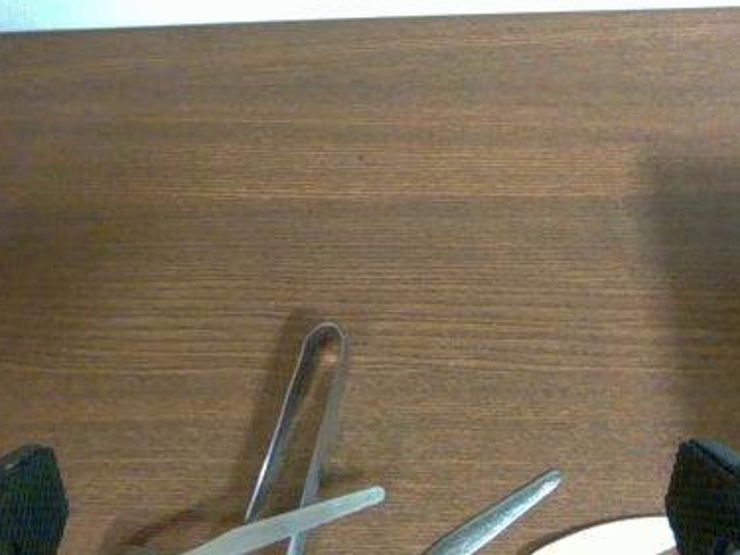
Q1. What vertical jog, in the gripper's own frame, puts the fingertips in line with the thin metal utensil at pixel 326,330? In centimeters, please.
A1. The gripper's vertical error to the thin metal utensil at pixel 326,330, expressed in its own frame, is 11.6 cm down.

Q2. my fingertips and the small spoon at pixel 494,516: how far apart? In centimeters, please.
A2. Around 22.4 cm to the small spoon at pixel 494,516.

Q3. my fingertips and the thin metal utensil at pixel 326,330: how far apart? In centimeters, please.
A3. Around 24.7 cm to the thin metal utensil at pixel 326,330.

